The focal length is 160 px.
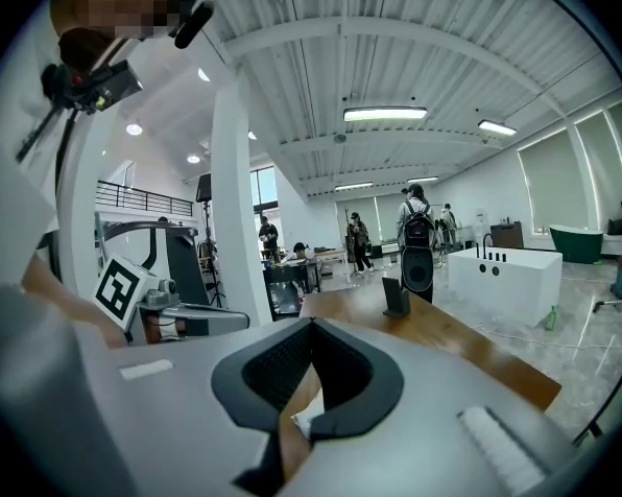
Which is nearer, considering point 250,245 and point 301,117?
point 250,245

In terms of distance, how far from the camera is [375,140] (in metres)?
2.29

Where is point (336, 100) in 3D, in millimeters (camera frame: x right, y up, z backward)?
(344, 2023, -1634)

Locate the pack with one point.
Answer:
(314, 408)

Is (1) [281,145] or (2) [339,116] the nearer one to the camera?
(2) [339,116]

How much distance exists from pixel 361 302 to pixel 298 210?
3.98 m

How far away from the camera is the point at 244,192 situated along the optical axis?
1077 millimetres

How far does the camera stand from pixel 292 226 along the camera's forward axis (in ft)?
14.84

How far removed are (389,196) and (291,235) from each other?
123.55 inches

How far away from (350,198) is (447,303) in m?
3.51

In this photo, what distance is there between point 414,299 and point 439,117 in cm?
313.6

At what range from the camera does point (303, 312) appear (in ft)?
2.51

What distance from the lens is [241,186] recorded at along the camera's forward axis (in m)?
1.03

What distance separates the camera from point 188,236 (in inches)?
39.21

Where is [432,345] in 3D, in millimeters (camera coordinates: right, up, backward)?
(356, -290, -354)

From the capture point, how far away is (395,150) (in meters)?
3.02

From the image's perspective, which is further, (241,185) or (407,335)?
(241,185)

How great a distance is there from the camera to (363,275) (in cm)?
386.6
